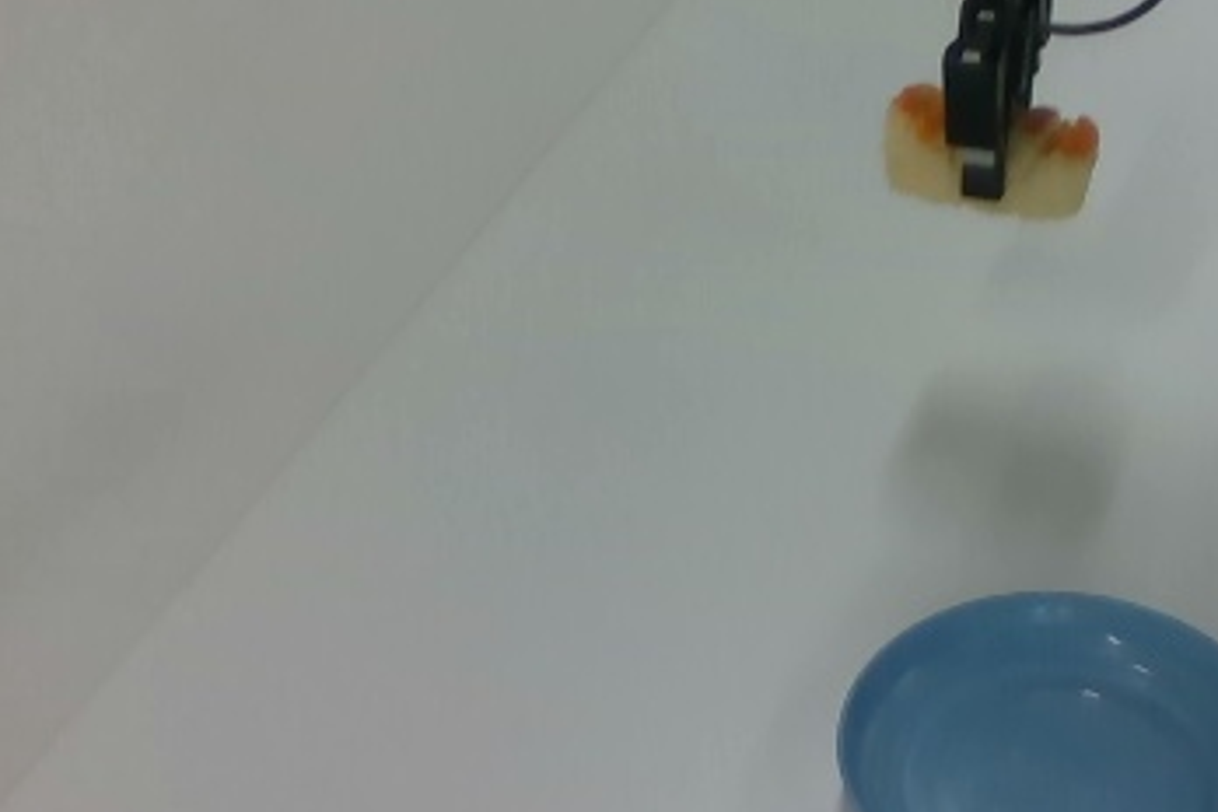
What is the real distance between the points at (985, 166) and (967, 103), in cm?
5.5
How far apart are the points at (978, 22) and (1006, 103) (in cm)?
4.7
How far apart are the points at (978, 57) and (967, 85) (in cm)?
1.5
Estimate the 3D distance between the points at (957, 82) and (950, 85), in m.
0.004
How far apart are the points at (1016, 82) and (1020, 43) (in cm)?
1.9
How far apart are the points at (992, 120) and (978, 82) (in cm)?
2.4
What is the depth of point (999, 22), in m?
1.017
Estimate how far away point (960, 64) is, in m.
1.006
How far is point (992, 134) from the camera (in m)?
1.030
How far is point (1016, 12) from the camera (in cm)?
103.5
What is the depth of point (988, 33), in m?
1.016
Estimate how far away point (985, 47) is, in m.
1.012
